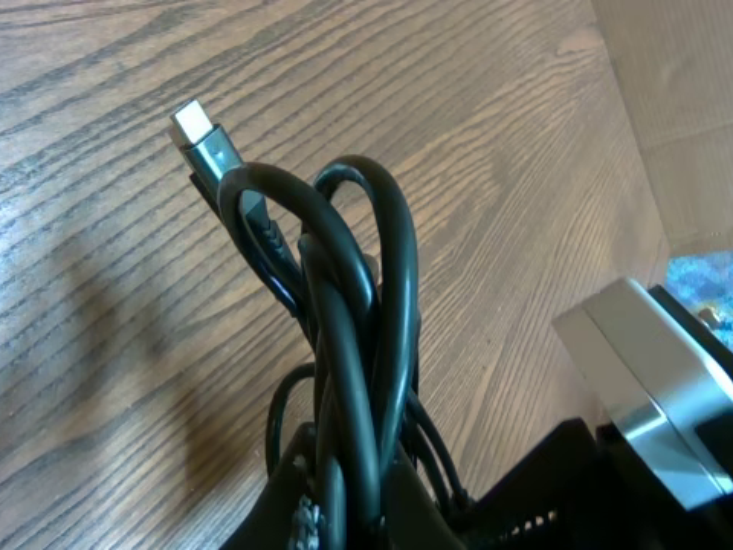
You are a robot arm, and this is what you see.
Would you say the point at column 303, row 121 lies more than 10 cm from where the camera is? True or false?
True.
The point at column 19, row 433 is how far from the camera?
It's roughly 15.3 cm from the lens.
What depth would a depth sensor at the camera report for the point at column 671, row 414?
About 9.9 cm.
How far is the point at column 567, row 511 to the point at column 671, row 414?
The distance is about 8.2 cm.
